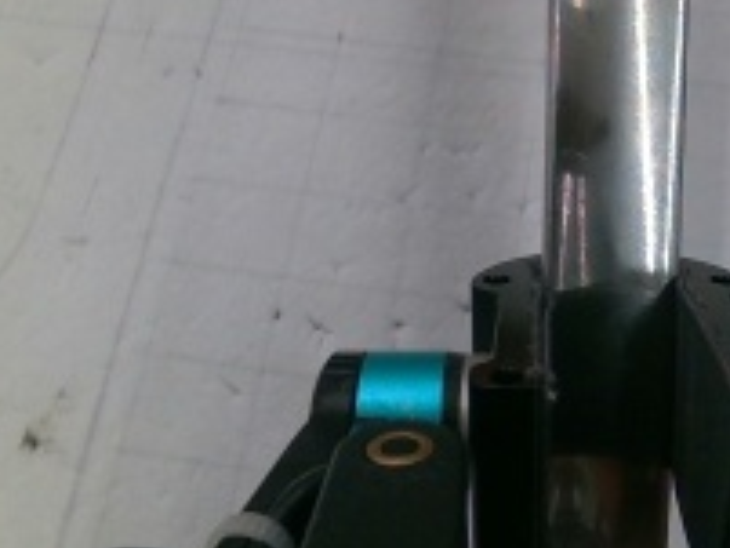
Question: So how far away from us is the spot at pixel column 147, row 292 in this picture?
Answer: 17.4 cm

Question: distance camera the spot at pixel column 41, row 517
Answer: 16.3 cm

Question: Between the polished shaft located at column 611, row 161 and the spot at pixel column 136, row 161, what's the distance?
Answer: 12.1 cm

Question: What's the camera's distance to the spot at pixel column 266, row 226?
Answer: 17.4 cm

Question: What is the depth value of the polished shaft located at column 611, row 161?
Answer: 9.4 cm

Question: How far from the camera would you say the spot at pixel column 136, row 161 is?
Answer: 18.5 cm

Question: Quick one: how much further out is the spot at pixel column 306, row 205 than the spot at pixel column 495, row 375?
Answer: 9.9 cm

